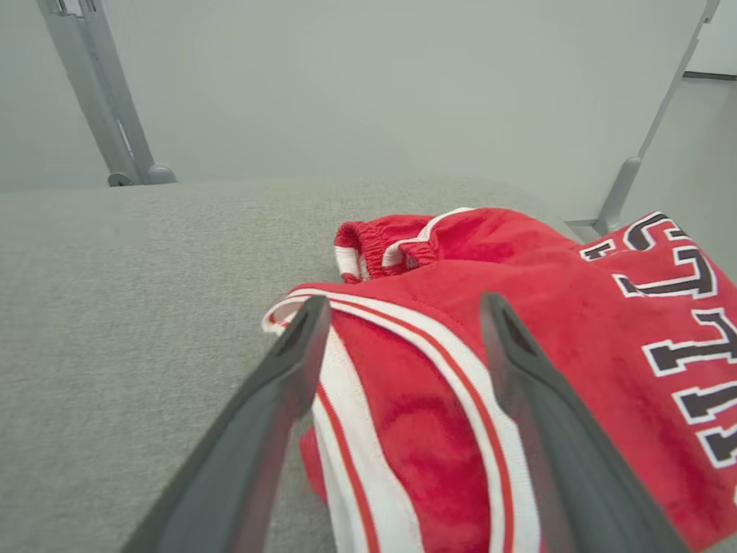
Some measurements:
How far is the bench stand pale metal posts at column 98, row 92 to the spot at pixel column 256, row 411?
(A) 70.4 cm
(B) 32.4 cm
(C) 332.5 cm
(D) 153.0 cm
A
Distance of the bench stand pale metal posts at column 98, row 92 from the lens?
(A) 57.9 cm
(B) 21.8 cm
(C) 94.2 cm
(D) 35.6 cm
A
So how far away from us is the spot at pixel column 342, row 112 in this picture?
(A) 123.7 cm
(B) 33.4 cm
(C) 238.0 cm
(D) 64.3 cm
D
